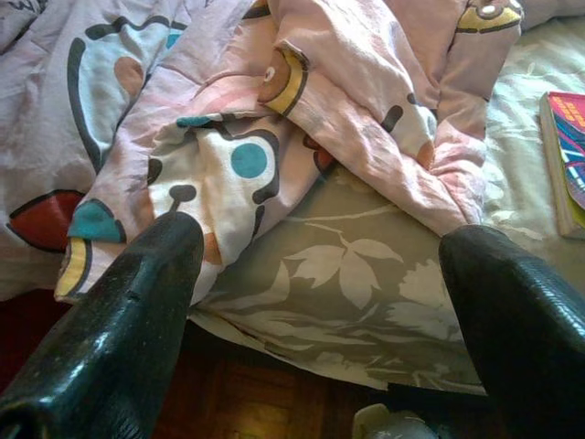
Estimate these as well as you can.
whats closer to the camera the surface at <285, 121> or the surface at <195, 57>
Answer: surface at <285, 121>
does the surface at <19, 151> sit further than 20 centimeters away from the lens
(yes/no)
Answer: yes
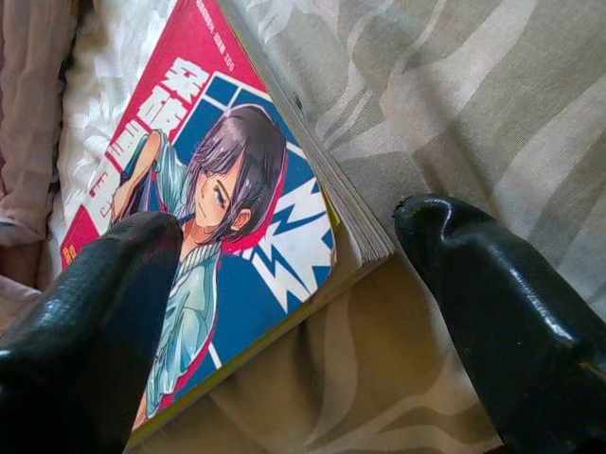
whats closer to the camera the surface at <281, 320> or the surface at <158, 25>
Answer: surface at <281, 320>
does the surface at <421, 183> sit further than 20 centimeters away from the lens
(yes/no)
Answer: no
